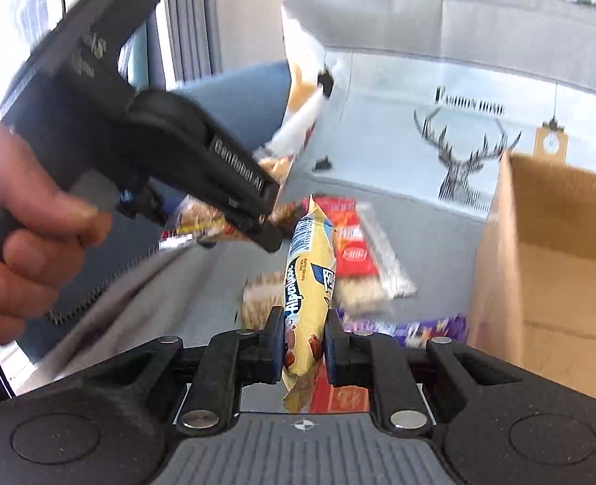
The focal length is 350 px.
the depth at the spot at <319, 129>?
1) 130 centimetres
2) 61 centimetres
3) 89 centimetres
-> 2)
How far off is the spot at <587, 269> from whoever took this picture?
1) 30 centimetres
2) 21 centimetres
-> 1)
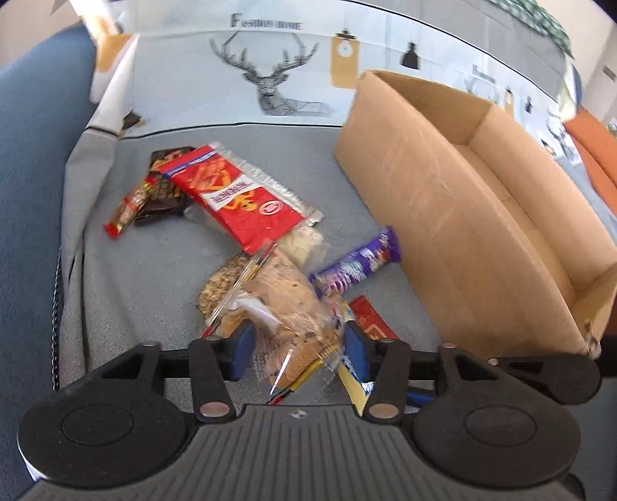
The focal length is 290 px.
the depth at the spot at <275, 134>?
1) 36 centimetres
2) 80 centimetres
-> 1)
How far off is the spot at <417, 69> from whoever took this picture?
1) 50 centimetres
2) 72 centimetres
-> 1)
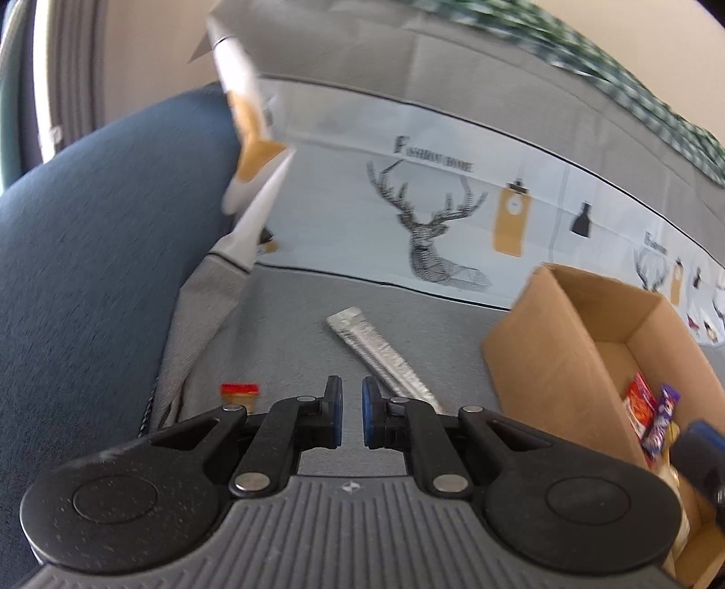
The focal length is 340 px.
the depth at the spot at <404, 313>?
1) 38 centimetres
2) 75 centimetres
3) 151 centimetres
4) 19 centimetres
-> 1)
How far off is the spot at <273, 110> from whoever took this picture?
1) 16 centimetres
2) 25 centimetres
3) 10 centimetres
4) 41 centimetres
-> 4)
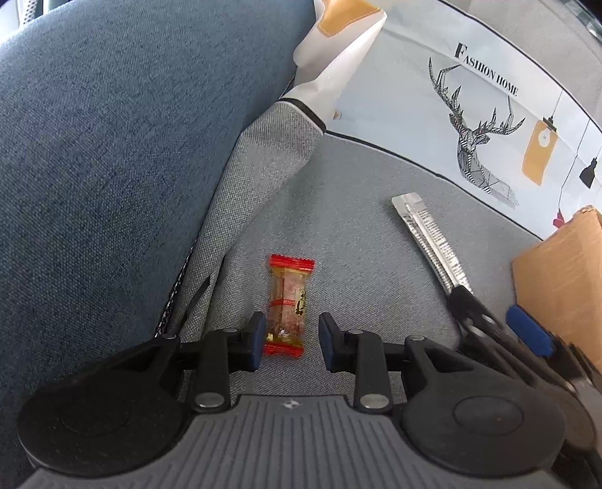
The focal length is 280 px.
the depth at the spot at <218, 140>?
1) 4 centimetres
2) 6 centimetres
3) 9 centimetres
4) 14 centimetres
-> 4)
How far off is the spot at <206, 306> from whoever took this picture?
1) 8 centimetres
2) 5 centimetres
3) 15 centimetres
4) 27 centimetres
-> 3)
